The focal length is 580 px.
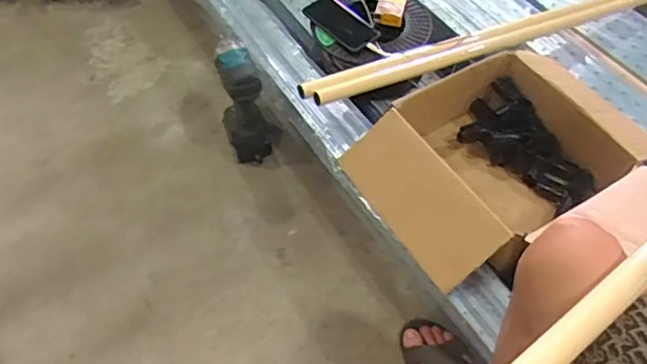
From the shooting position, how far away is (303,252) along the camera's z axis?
1.050 metres

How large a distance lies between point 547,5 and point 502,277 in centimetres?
77.7

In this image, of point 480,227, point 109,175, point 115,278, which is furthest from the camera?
point 109,175

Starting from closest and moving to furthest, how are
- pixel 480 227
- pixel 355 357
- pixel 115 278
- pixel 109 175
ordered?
pixel 480 227 → pixel 355 357 → pixel 115 278 → pixel 109 175

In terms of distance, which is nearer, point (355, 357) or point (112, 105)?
point (355, 357)

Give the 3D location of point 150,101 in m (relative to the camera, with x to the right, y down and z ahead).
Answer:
(-0.374, -0.176, 1.267)

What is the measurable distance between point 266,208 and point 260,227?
0.044 m

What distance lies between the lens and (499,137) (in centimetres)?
103.4

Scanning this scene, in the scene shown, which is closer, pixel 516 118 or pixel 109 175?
pixel 516 118

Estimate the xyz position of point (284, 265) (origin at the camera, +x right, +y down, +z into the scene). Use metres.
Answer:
(-0.069, 0.151, 1.041)

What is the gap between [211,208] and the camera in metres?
1.136

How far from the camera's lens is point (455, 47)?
41.59 inches

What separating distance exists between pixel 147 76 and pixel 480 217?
82.9cm

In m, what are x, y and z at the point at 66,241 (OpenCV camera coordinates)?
(-0.478, 0.111, 1.093)

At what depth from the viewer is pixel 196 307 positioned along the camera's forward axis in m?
1.027

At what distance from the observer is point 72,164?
119.2 cm

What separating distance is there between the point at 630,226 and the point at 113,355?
0.842 m

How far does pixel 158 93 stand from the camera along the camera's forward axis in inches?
50.19

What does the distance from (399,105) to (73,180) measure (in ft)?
2.174

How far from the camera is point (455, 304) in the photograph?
844 millimetres

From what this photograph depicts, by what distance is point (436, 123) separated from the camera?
116.0cm

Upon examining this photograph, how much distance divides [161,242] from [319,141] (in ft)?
1.160

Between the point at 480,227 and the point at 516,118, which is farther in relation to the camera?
the point at 516,118
